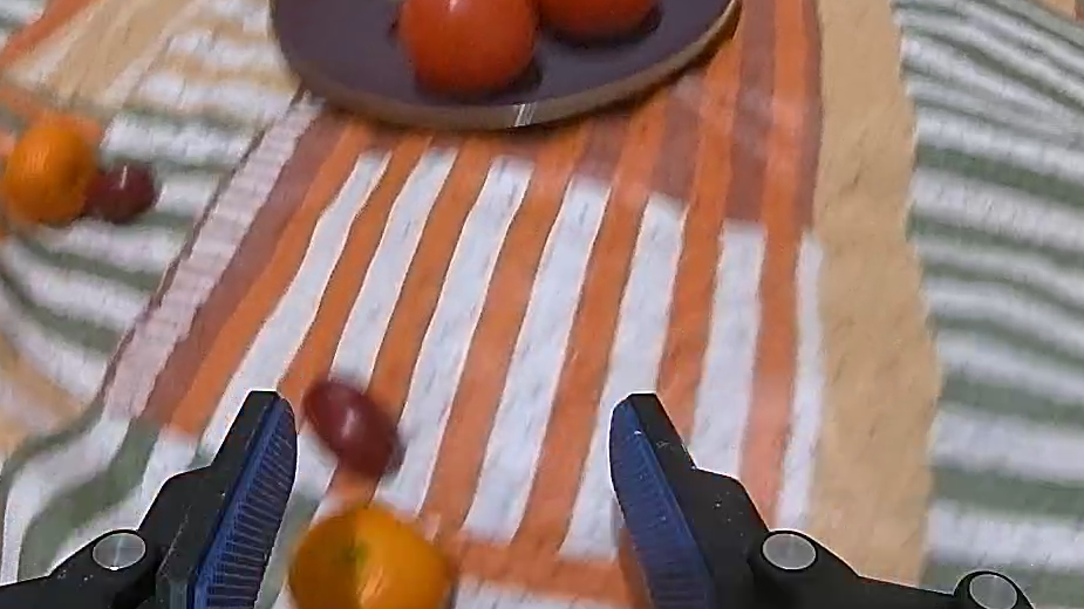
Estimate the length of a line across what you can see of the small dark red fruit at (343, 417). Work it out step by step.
Real size ≈ 2.8 cm
Edges: (312, 386), (392, 466)
Size in the image = √((392 − 312)² + (466 − 386)²) = 113 px
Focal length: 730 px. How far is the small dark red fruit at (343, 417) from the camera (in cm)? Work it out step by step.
Distance from the camera = focal length × real size / size in the image = 730 × 2.8 / 113 = 18.1 cm
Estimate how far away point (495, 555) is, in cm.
15.3
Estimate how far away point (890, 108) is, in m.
0.213
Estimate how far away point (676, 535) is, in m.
0.080
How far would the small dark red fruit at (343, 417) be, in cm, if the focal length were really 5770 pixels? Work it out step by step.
Distance from the camera = focal length × real size / size in the image = 5770 × 2.8 / 113 = 143.0 cm
